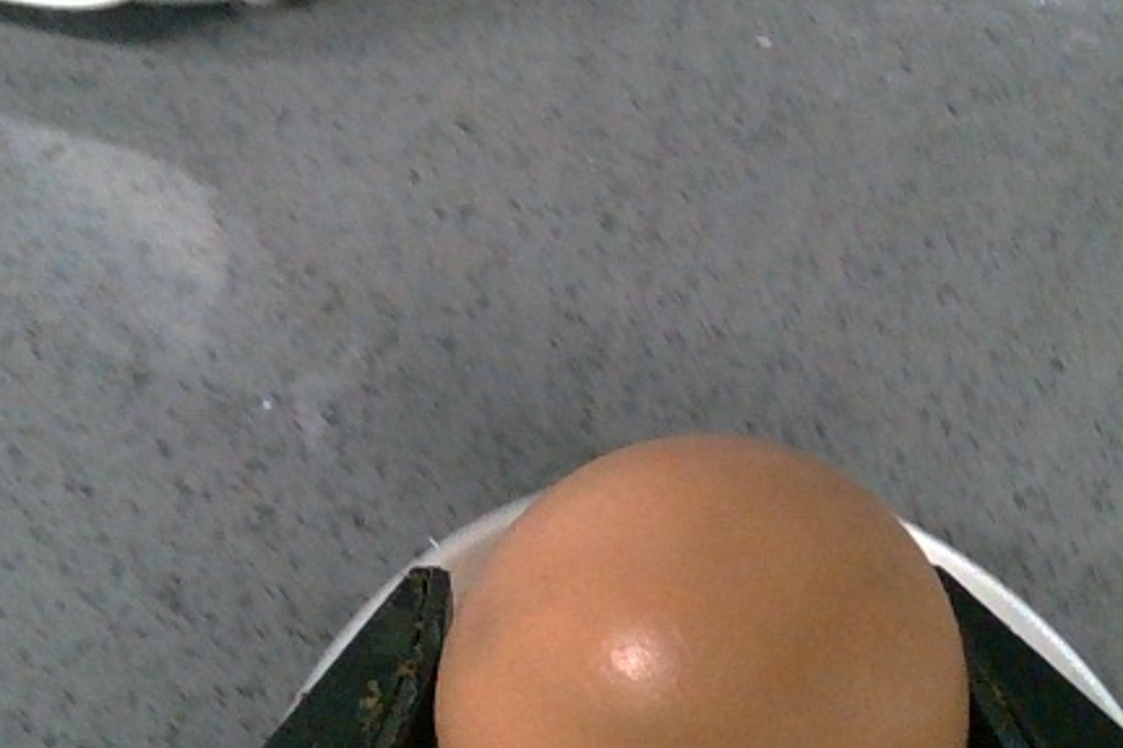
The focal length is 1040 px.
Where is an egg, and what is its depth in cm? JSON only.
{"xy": [707, 707], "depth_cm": 7.2}
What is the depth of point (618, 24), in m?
0.32
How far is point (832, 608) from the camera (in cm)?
7.5
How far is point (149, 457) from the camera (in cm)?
21.4
